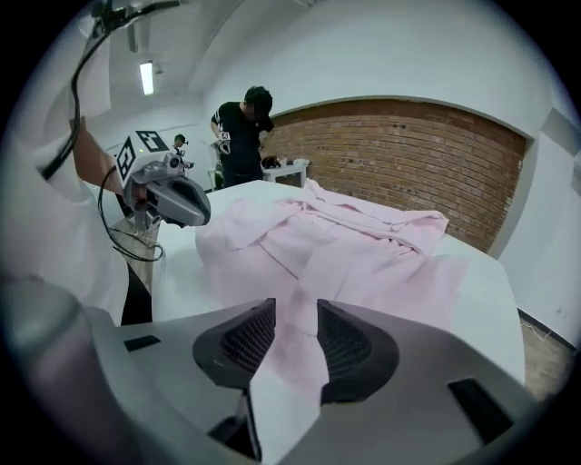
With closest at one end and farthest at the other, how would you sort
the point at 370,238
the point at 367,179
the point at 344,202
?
the point at 370,238 → the point at 344,202 → the point at 367,179

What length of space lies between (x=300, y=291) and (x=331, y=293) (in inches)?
1.58

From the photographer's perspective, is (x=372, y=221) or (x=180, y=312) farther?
(x=372, y=221)

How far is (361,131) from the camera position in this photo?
1.013 meters

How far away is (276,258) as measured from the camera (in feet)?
0.743

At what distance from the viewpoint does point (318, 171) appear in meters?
1.543

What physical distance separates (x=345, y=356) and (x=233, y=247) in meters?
0.248

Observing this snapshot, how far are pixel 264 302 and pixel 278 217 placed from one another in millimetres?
195

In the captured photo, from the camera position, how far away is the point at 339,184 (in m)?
1.441

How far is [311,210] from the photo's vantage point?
0.389m

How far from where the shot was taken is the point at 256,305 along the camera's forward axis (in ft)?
0.315

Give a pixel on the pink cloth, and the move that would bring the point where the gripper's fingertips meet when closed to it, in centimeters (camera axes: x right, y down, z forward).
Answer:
[295, 318], offset (0.9, 4.3, 3.7)

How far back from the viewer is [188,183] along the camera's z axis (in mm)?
194

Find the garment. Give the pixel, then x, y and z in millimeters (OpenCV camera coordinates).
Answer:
(363,244), at (137, 19, 252)

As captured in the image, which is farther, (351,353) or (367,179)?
(367,179)

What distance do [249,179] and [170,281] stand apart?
1.168 meters

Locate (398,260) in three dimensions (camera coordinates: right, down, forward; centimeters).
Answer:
(17.4, 4.2, 19.6)

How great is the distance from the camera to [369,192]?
1.245m

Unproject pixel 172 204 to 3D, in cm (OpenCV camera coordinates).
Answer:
(-16.8, -4.2, 15.2)
